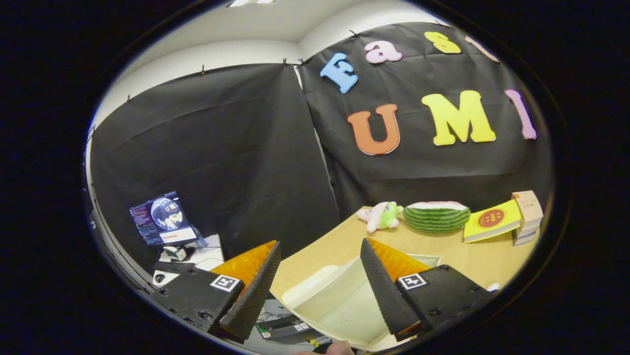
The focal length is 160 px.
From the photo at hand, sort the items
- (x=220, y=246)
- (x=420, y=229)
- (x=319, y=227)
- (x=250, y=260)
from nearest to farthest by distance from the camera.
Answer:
(x=250, y=260)
(x=420, y=229)
(x=220, y=246)
(x=319, y=227)

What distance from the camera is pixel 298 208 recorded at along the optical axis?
1.01 metres

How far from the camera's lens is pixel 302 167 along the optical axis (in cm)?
101.0

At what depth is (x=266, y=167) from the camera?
91.3 centimetres

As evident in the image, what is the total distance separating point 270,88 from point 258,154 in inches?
21.06

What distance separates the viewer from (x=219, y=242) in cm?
79.4

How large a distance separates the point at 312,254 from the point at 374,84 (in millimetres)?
1051

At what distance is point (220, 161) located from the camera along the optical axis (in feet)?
2.58

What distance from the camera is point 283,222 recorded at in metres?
0.97

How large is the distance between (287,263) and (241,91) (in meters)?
1.13

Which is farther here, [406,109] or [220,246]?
[220,246]

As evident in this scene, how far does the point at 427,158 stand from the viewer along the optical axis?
64.7 centimetres

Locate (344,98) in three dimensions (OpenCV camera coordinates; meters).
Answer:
(0.156, -0.572, 0.853)

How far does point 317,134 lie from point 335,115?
0.20 metres

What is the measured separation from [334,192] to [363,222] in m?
0.37

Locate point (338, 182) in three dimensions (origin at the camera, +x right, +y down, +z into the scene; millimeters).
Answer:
(132, 24, 1081)

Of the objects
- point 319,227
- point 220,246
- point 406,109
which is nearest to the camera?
point 406,109

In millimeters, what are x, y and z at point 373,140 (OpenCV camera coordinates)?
(302, -244, 824)

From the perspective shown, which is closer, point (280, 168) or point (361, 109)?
point (361, 109)

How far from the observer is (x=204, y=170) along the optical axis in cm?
74.2

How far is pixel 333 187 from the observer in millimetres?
1105

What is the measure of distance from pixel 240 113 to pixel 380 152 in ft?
2.83

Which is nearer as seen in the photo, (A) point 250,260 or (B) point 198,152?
(A) point 250,260
